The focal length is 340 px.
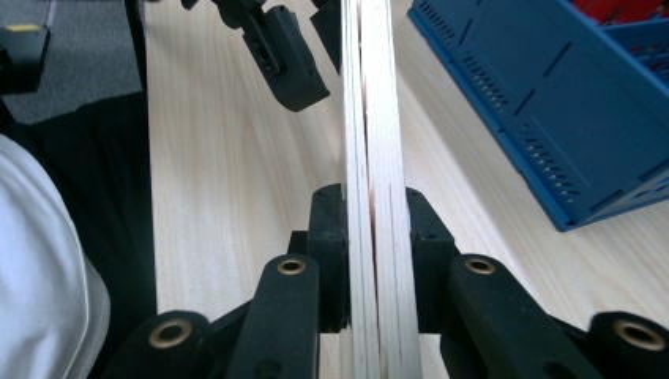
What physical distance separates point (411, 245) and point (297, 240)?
1.16 inches

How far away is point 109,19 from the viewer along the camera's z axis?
1.260 m

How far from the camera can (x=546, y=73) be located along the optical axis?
21.7cm

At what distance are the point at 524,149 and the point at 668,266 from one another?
11.4 cm

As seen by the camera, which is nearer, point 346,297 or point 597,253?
point 346,297

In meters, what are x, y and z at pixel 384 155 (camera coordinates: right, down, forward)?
(0.012, -0.008, 0.086)

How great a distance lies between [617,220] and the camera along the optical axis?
0.774 feet

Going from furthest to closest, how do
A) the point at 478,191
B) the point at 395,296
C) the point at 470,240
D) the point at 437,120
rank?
the point at 437,120, the point at 478,191, the point at 470,240, the point at 395,296

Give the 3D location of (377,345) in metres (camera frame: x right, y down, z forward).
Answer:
(0.009, 0.032, 0.069)

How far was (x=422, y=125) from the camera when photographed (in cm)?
26.6

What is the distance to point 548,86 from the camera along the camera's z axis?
21.8cm

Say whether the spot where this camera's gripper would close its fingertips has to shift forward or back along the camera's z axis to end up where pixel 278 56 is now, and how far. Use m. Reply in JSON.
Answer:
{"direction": "forward", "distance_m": 0.029}

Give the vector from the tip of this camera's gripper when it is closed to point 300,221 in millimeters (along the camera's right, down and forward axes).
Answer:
(-30, 14, 102)

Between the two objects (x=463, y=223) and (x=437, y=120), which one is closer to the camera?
(x=463, y=223)

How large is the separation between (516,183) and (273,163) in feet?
0.567

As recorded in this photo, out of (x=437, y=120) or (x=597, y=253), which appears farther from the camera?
(x=437, y=120)

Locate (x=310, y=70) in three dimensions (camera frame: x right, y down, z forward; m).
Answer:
(-0.010, -0.049, 0.143)

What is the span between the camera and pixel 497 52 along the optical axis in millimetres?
250

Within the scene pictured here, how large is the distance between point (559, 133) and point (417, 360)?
210mm

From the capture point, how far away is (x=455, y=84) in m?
0.296

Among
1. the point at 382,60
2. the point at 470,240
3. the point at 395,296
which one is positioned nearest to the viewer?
the point at 395,296

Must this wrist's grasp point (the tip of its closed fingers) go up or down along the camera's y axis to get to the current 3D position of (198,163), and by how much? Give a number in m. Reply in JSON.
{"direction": "up", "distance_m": 0.024}

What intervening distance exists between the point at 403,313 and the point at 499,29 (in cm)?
24.6

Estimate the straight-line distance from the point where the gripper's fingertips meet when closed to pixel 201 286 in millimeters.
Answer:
121

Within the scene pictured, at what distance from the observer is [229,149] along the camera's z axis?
238mm

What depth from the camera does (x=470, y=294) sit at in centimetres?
6.4
